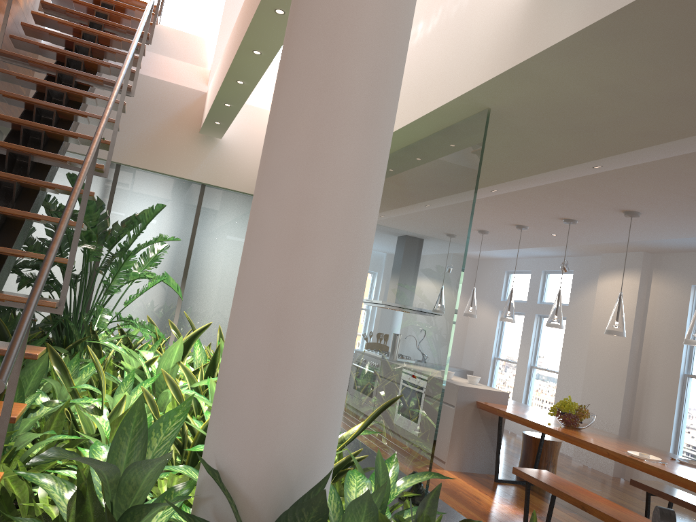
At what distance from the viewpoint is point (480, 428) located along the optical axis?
603 cm

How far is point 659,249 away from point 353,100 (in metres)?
6.66

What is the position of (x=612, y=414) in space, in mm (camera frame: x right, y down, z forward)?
(3194, 1849, 7273)

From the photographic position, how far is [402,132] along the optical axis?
3.01 m

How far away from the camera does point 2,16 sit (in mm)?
3852

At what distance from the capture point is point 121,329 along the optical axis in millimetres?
4446

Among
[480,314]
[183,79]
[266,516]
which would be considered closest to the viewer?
[266,516]

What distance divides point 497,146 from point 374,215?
164 cm

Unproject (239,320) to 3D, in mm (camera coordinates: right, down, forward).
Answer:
(-258, 142, 1436)

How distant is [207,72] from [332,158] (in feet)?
15.5

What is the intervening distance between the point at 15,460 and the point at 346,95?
1.92 metres

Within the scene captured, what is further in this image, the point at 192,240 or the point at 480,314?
the point at 480,314

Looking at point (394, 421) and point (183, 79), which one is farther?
point (183, 79)

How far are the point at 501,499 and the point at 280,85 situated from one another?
4687 millimetres

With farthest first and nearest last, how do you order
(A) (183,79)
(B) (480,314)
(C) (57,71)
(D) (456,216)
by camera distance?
(B) (480,314), (A) (183,79), (C) (57,71), (D) (456,216)

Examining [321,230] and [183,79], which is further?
[183,79]

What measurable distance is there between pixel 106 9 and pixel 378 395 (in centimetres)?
378

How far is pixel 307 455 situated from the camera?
139 cm

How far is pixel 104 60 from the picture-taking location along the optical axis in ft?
14.3

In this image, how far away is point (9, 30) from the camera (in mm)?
4082

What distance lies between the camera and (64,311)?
13.1ft

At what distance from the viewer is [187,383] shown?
128 inches

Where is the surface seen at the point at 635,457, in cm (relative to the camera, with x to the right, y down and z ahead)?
(202, 138, 424)
